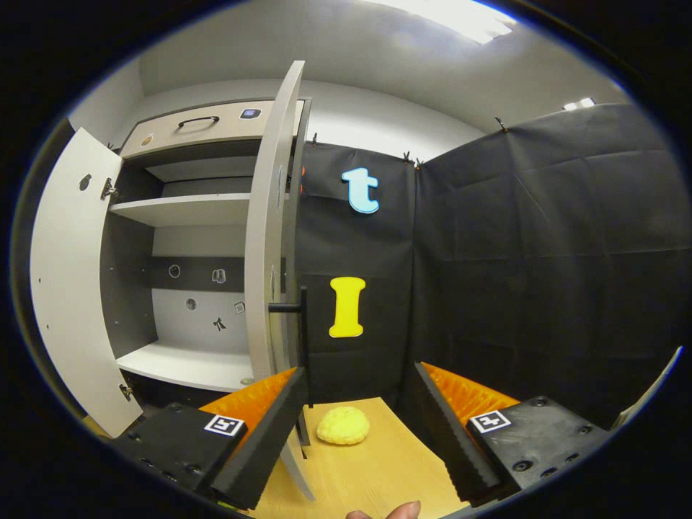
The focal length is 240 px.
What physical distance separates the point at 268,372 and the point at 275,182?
192mm

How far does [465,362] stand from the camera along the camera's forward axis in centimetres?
76.9

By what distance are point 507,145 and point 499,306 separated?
0.721 m

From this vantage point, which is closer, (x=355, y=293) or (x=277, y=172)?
(x=277, y=172)

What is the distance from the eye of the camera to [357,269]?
105.9cm

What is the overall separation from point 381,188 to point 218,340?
42.68 inches

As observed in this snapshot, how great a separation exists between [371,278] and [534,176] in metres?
0.862

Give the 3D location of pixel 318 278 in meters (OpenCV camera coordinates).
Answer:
(-0.121, 0.094, 0.991)

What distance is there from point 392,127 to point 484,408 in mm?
3057

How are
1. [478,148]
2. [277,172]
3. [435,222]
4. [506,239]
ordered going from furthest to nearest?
1. [435,222]
2. [478,148]
3. [506,239]
4. [277,172]

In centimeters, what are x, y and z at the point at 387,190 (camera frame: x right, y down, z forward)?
(21.8, -41.7, 116.5)

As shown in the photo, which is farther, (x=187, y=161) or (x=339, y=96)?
(x=339, y=96)

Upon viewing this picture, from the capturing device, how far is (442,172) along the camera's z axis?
3.345ft

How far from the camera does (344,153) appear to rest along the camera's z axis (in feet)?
3.741

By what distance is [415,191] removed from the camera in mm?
1219

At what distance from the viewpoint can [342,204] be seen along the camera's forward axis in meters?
1.071

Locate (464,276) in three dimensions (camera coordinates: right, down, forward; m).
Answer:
(0.484, 0.077, 0.852)

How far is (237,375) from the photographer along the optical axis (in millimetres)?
445

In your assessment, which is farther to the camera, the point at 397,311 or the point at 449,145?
the point at 449,145

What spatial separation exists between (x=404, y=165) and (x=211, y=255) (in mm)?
1159

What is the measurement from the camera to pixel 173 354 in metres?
0.487

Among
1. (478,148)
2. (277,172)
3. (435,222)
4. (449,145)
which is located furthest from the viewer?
(449,145)

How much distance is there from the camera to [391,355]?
1071mm
